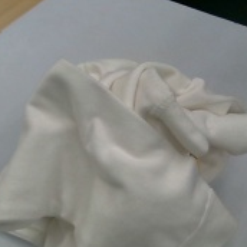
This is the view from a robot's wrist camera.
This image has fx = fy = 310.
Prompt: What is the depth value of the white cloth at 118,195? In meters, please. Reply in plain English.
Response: Depth: 0.17 metres.

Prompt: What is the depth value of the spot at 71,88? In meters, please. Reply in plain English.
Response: Depth: 0.18 metres.

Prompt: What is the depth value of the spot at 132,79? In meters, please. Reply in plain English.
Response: Depth: 0.18 metres.

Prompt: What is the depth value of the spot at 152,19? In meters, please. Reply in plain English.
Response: Depth: 0.43 metres.

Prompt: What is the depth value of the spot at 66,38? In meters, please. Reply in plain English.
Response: Depth: 0.39 metres.

